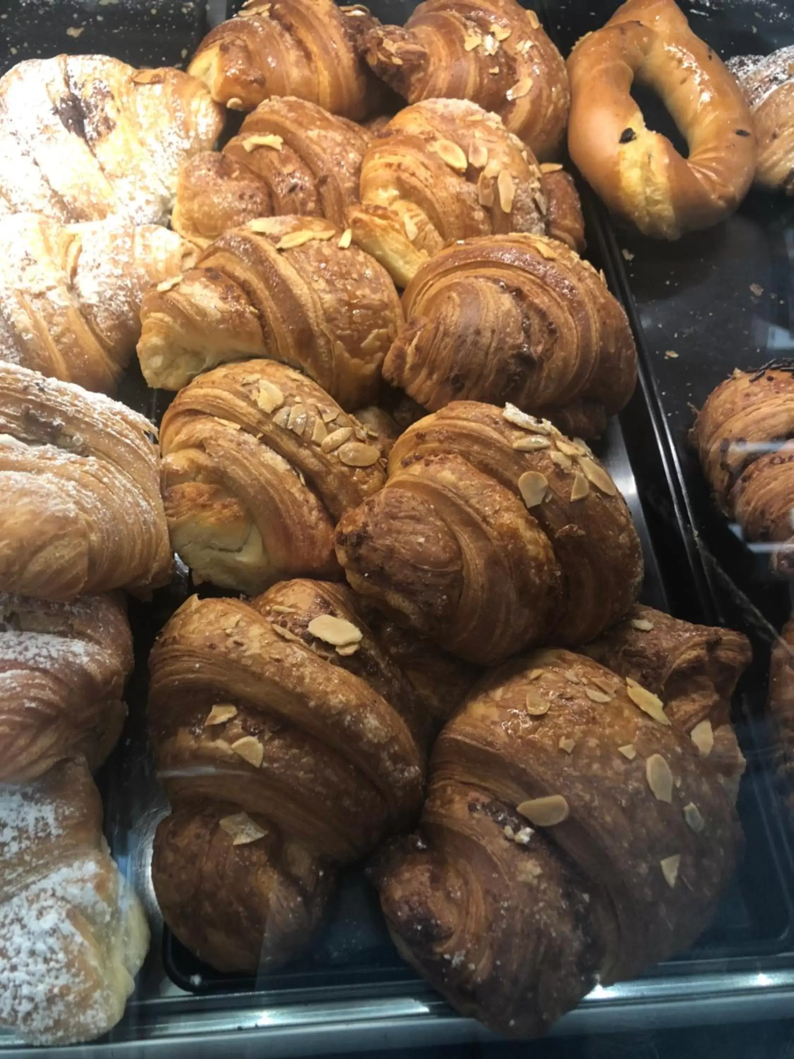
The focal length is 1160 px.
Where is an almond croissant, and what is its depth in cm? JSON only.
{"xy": [562, 838], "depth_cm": 35.9}
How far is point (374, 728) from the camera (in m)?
0.371
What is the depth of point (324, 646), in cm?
38.1
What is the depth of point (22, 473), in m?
0.368
